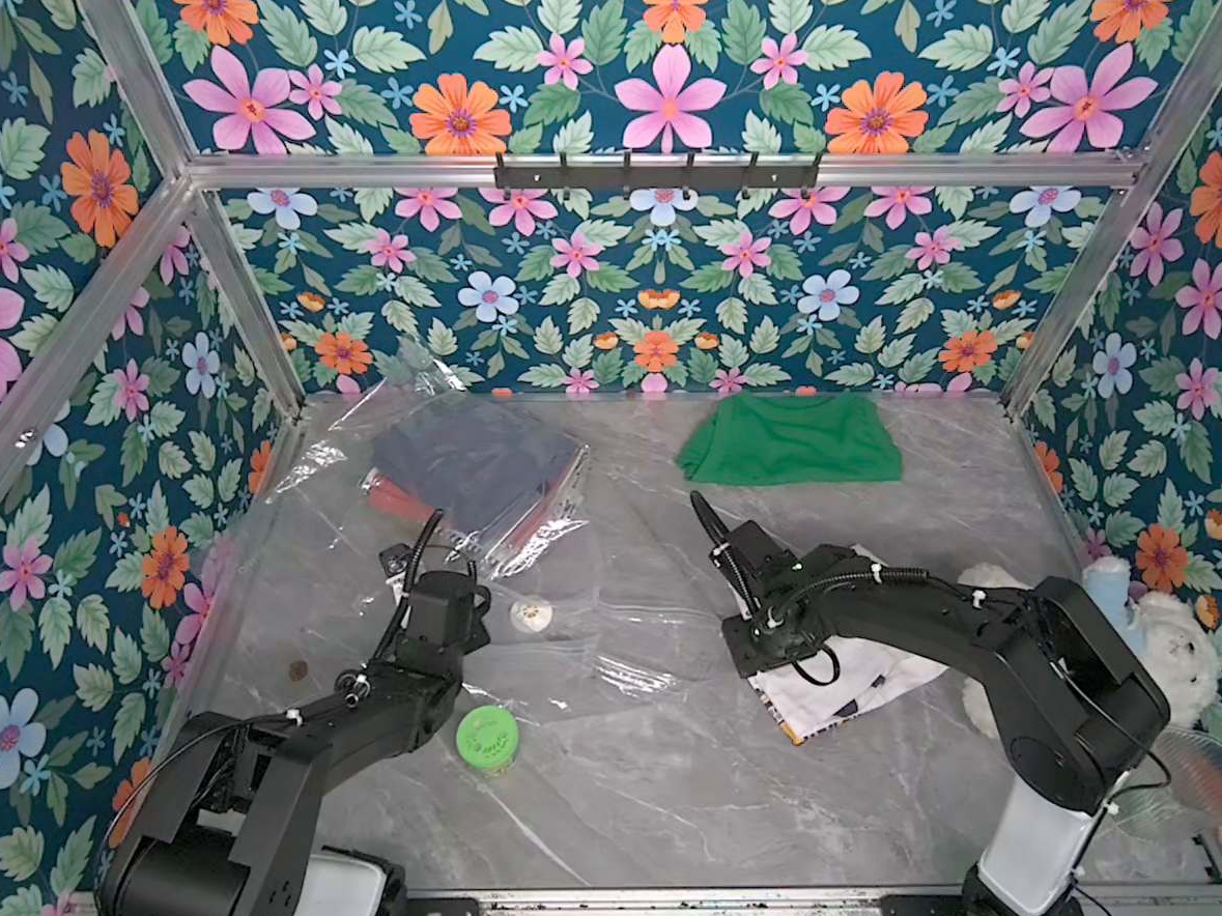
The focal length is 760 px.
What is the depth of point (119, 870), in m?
0.433
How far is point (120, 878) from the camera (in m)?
0.432
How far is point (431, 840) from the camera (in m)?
0.815
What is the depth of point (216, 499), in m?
1.062
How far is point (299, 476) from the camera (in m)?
1.121
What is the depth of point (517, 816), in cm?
83.1
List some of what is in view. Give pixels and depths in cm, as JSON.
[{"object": "clear vacuum bag", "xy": [623, 620], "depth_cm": 90.3}, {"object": "green tank top", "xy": [747, 446], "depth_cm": 113.1}, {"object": "bag of folded clothes", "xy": [503, 477], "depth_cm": 102.4}, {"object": "white round bag valve", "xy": [530, 616], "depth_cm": 96.4}, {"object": "green round lid container", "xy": [487, 734], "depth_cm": 83.6}]
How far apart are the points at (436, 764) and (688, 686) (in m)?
0.306
